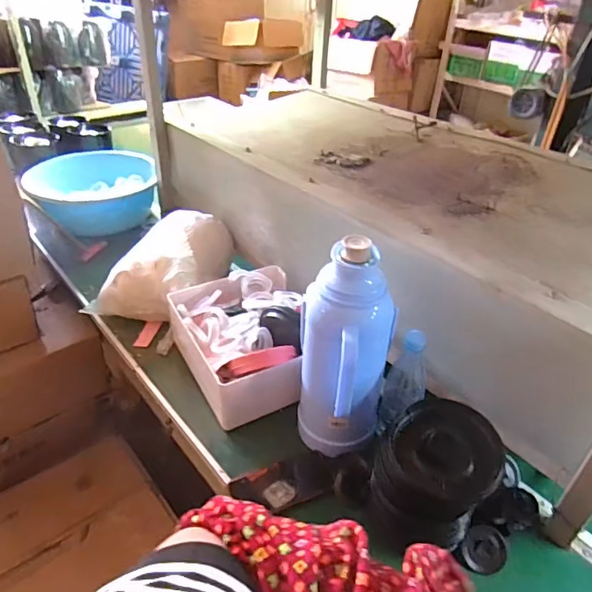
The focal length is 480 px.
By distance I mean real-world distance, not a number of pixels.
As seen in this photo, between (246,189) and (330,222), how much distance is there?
285 mm

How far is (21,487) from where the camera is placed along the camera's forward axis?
1.273 m

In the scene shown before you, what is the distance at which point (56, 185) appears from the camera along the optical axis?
1459mm

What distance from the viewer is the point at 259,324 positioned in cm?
91.3

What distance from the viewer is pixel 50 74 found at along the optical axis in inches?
87.35

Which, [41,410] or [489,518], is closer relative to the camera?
[489,518]

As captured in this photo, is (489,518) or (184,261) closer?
(489,518)

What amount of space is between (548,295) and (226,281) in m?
0.610

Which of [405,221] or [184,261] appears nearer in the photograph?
[405,221]

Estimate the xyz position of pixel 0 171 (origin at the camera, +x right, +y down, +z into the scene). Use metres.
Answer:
(-0.609, -0.257, 0.994)

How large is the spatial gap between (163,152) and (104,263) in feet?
1.157

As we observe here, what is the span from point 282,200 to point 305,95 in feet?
2.443

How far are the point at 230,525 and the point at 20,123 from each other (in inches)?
67.53

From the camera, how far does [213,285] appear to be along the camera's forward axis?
1.005m

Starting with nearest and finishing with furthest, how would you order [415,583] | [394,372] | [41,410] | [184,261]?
1. [415,583]
2. [394,372]
3. [184,261]
4. [41,410]

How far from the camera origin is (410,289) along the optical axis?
80.6 cm

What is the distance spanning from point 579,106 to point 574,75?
9.5 centimetres

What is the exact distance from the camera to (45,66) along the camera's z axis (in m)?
2.200

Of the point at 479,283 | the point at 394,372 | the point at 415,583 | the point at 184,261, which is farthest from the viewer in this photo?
the point at 184,261

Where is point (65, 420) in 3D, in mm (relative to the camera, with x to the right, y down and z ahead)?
(-617, 334, 1287)

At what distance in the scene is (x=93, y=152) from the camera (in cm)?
149.5

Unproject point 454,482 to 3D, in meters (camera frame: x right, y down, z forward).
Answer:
(0.201, 0.238, 0.613)
